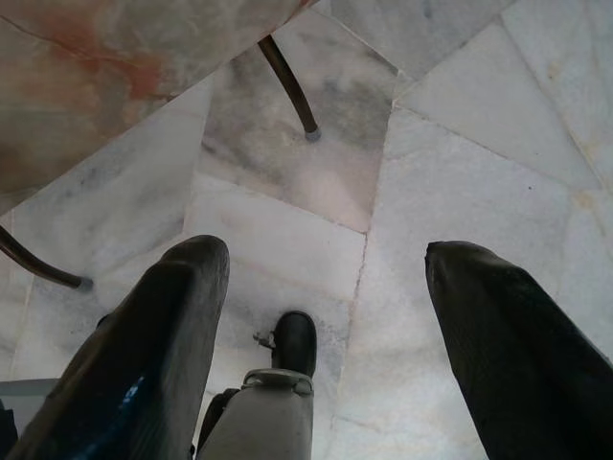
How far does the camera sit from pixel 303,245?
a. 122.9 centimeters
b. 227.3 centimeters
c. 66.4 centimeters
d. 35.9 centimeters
c. 66.4 centimeters
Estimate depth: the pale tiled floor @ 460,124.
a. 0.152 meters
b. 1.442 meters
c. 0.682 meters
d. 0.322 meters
c. 0.682 meters
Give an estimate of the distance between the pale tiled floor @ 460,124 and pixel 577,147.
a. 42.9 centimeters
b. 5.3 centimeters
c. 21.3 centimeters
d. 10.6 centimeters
c. 21.3 centimeters
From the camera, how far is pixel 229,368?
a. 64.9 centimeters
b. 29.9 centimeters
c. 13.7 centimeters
a. 64.9 centimeters
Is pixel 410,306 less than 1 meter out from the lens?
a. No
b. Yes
b. Yes
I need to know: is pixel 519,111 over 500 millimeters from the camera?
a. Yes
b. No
a. Yes
